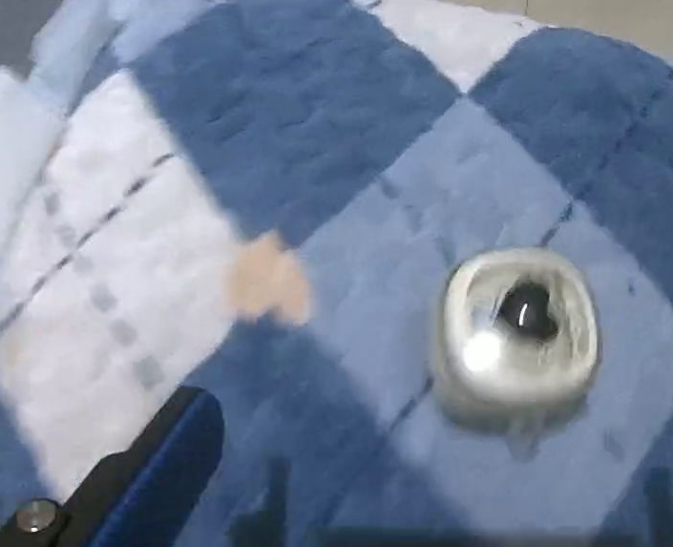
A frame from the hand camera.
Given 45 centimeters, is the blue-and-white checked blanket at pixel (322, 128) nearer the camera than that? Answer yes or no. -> yes
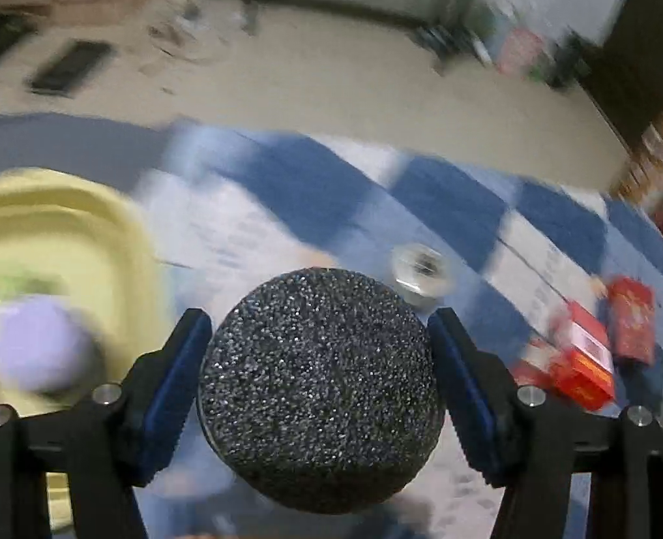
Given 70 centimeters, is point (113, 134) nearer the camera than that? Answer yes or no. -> yes
